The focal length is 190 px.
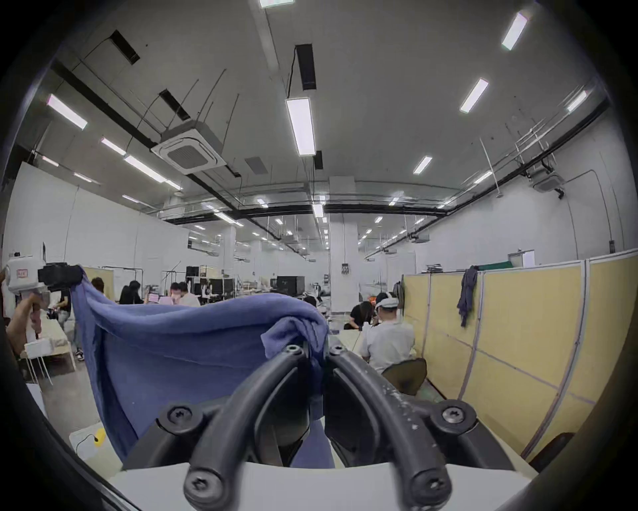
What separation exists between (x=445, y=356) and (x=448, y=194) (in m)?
8.044

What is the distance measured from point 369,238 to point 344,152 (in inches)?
151.33

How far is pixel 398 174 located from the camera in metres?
6.566

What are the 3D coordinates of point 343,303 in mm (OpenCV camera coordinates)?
(847, 1686, 6483)

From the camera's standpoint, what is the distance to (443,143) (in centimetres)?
431.7

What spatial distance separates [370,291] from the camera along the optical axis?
733.6cm

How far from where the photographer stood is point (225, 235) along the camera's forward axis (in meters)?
7.645

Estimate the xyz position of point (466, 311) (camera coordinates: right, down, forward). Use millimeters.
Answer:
(1341, 502, 1329)

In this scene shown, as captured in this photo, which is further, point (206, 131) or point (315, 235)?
point (315, 235)

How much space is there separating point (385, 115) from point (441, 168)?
3531 millimetres

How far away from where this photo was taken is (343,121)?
4103 millimetres

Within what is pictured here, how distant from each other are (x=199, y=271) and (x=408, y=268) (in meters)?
7.158

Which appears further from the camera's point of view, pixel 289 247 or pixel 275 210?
pixel 289 247

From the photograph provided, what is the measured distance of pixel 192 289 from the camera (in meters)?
5.814

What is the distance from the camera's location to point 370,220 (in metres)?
7.851

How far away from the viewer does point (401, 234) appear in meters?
7.995

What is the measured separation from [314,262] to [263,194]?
357.6 centimetres

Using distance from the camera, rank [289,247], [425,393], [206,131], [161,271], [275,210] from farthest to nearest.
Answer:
[289,247]
[275,210]
[161,271]
[206,131]
[425,393]

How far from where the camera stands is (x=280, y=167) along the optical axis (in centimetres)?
618.7

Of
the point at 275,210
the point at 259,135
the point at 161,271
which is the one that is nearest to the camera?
the point at 161,271

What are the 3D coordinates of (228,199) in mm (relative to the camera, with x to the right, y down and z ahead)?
(-3399, -2122, 6355)

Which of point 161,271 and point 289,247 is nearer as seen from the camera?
point 161,271

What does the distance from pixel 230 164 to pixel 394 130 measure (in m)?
5.448
